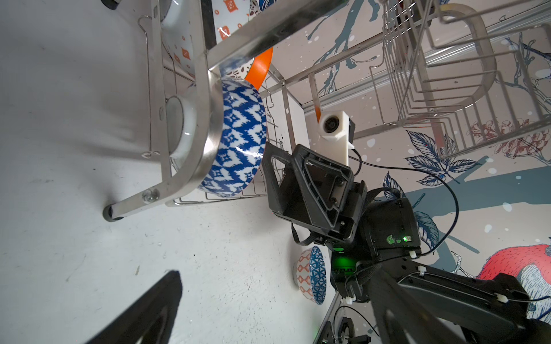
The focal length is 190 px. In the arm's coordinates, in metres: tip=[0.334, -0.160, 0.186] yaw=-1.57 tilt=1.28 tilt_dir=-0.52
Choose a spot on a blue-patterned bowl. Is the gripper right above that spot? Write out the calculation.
Blue-patterned bowl: pixel (228, 178)
Spot straight below the gripper: (103, 283)
Offset right in the image: about 0.016 m
Offset up in the image: about 0.072 m
Image right, in the arm's axes = (cos(yaw), sin(yaw)) = (cos(-1.57), sin(-1.57)) = (0.001, -1.000)
Image up, in the arm's axes = (-sin(yaw), cos(yaw)) = (1.000, 0.001)
Move = offset right * image right + offset up * image up = 0.016 * (0.001, -1.000) + 0.072 * (1.000, 0.001) = (0.072, -0.016) m
Goal = tip + move = (0.334, -0.160) + (0.072, -0.016) = (0.406, -0.176) m
Distance to move = sqrt(0.072^2 + (-0.016)^2) = 0.074 m
Lined up (within 0.02 m)? 0.074 >= 0.02, so no
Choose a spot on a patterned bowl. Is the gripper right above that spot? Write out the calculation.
Patterned bowl: pixel (308, 261)
Spot straight below the gripper: (103, 283)
Offset right in the image: about 0.361 m
Offset up in the image: about 0.041 m
Image right, in the arm's axes = (cos(yaw), sin(yaw)) = (cos(-1.57), sin(-1.57)) = (0.001, -1.000)
Image up, in the arm's axes = (-sin(yaw), cos(yaw)) = (1.000, 0.001)
Move = offset right * image right + offset up * image up = 0.361 * (0.001, -1.000) + 0.041 * (1.000, 0.001) = (0.041, -0.361) m
Goal = tip + move = (0.334, -0.160) + (0.041, -0.361) = (0.375, -0.521) m
Distance to move = sqrt(0.041^2 + (-0.361)^2) = 0.363 m
Lined up (within 0.02 m)? 0.363 >= 0.02, so no
